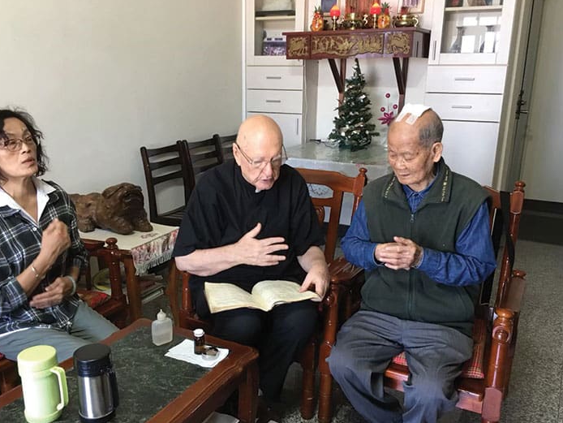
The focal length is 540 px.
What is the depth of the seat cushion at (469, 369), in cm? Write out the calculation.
Endpoints: (393, 359), (485, 368)
Real span ≈ 28.8 cm
Apparent span = √((485 − 393)² + (368 − 359)²) = 92 px
Distance from the camera = focal length × real span ÷ apparent span = 540 × 28.8 ÷ 92 = 169.0 cm
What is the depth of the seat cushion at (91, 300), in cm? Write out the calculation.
Endpoints: (77, 294), (108, 294)
Real span ≈ 12.2 cm
Apparent span = 108 − 77 = 31 px
Distance from the camera = focal length × real span ÷ apparent span = 540 × 12.2 ÷ 31 = 212.5 cm
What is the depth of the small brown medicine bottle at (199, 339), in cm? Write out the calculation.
Endpoints: (198, 328), (200, 354)
Real span ≈ 7.4 cm
Apparent span = √((200 − 198)² + (354 − 328)²) = 26 px
Distance from the camera = focal length × real span ÷ apparent span = 540 × 7.4 ÷ 26 = 153.7 cm
